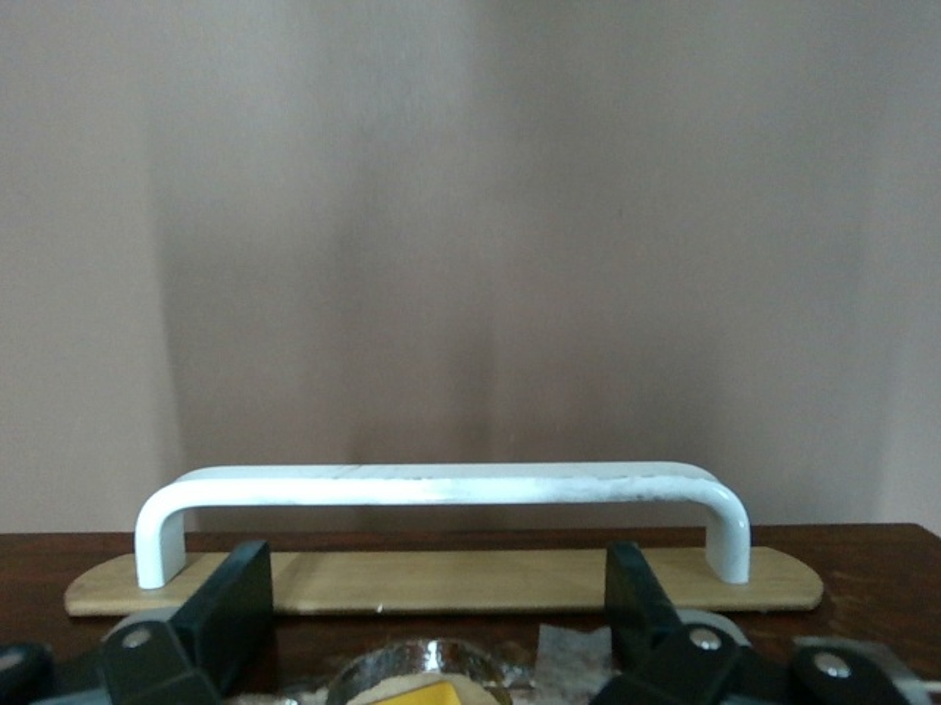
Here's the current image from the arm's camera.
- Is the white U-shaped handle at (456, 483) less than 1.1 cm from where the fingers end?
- no
